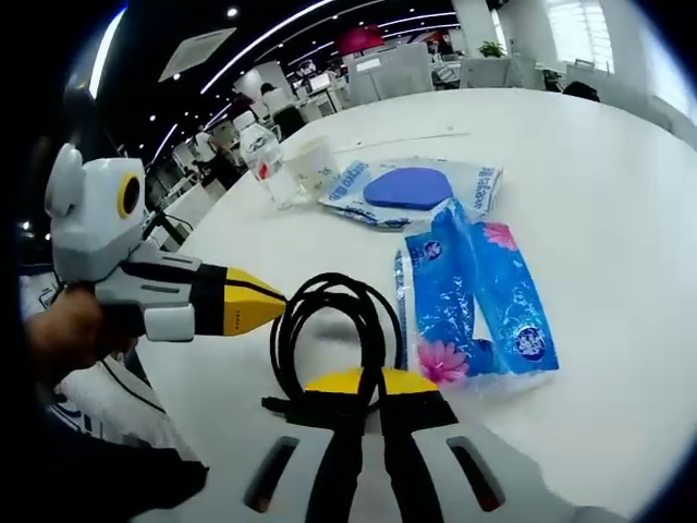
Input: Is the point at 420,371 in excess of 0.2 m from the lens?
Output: no
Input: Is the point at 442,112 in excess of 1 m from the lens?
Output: no
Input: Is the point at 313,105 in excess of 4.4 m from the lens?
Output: no
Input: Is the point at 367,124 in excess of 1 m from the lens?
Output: no
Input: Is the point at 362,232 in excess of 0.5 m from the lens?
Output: no
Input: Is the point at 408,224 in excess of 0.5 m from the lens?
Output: no
